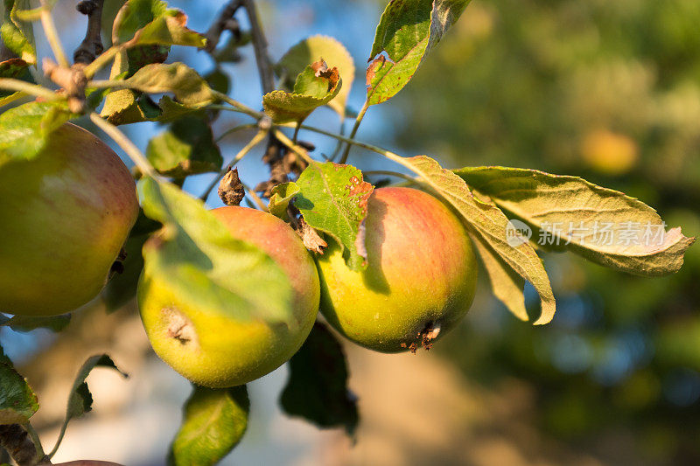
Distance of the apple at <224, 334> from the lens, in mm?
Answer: 267 millimeters
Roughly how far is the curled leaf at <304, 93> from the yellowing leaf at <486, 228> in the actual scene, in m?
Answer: 0.087 meters
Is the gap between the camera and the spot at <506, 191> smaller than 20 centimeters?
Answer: no
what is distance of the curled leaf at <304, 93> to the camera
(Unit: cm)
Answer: 30.9 centimeters
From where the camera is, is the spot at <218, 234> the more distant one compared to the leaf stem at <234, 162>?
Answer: no
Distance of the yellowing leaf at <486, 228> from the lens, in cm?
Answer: 30.1 centimeters
